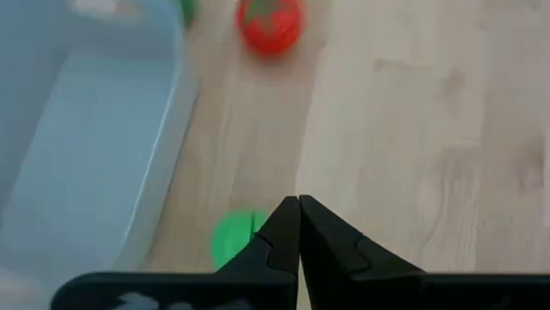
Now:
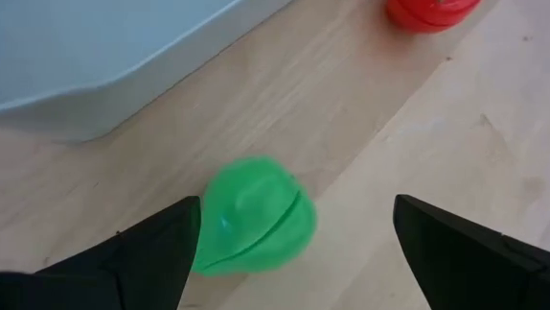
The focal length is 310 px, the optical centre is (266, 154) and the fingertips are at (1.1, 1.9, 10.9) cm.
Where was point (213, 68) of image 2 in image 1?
[180, 173]
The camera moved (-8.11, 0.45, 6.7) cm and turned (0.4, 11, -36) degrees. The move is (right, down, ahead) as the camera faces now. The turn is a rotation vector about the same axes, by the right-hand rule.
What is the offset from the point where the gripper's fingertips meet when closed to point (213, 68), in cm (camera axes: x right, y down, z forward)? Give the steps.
In image 1: (180, 173)
Lens distortion: small
Without the rotation = (180, 173) rotated by (-0.4, -11, 36) degrees = (121, 99)
Shift in x = 121 - 213 = -92 px
Pixels from centre = 121 - 266 = -145 px
Depth = (focal length · move right - pixels from centre · move ahead) / shift = (310 · (-8.11) - (-145) · 6.7) / (-92) = (-2514.1 - (-971.5)) / (-92) = -1542.6 / (-92) = 16.8 cm
Right of the camera = (x - centre x) · depth / focal length = (213 - 266) · 16.8 / 310 = -2.9 cm
Down from the camera = (y - centre y) · depth / focal length = (68 - 154) · 16.8 / 310 = -4.7 cm
Offset = (right, down, depth) - fingertips = (-2.9, -4.7, 16.8) - (1.1, 1.9, 10.9) = (-4.0, -6.6, 5.9) cm
Between the fingers? no
